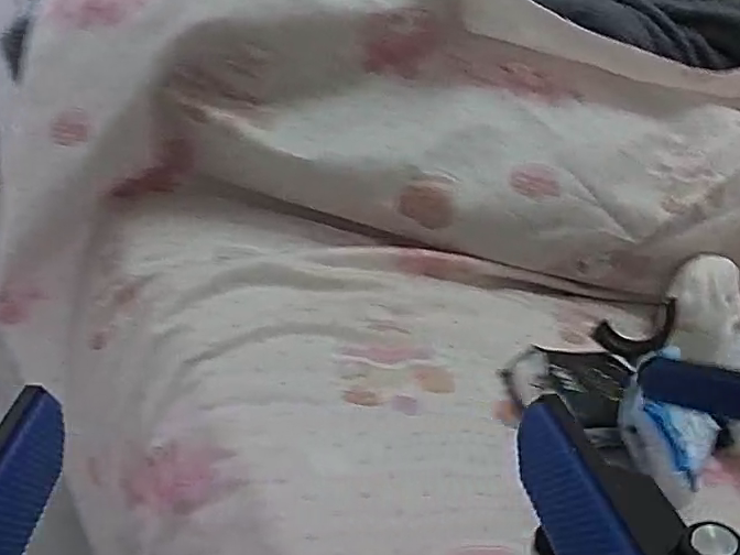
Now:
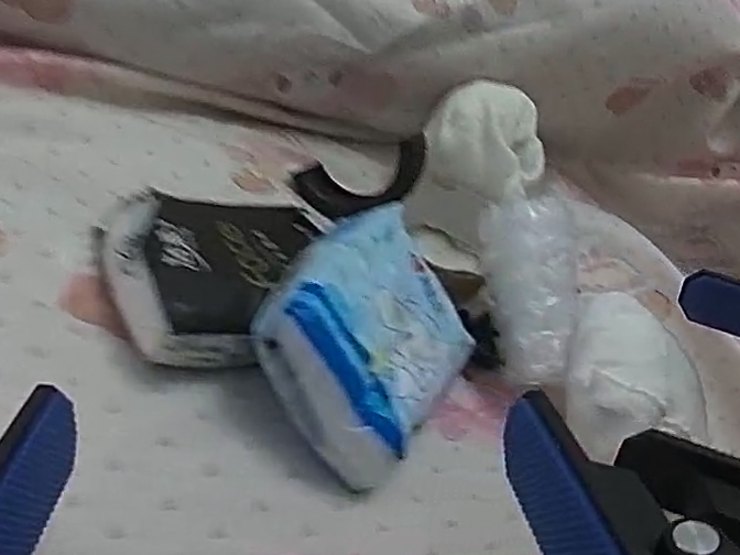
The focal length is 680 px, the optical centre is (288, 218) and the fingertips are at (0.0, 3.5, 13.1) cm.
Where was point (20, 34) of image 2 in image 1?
[406, 235]
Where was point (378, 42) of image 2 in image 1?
[642, 235]
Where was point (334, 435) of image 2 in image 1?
[664, 476]
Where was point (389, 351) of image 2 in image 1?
[685, 431]
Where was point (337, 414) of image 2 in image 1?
[667, 465]
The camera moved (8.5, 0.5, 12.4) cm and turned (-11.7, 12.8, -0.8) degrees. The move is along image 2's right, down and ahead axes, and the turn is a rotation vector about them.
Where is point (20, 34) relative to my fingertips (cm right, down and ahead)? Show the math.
Match in image 1: (406, 235)
Lens distortion: too large to triangulate
Depth: about 23.4 cm
Right of the camera: about -10.0 cm
Down from the camera: about -6.9 cm
Offset = (right, down, depth) - fingertips = (-10.0, -6.9, 23.4) - (0.0, 3.5, 13.1) = (-10.0, -10.4, 10.3) cm
Between the fingers? no
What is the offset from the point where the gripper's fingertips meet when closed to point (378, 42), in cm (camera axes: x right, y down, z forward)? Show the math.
Match in image 1: (642, 235)
Lens distortion: too large to triangulate
Depth: about 25.8 cm
Right of the camera: about 3.5 cm
Down from the camera: about -6.9 cm
Offset = (right, down, depth) - fingertips = (3.5, -6.9, 25.8) - (0.0, 3.5, 13.1) = (3.5, -10.4, 12.7) cm
Between the fingers? no
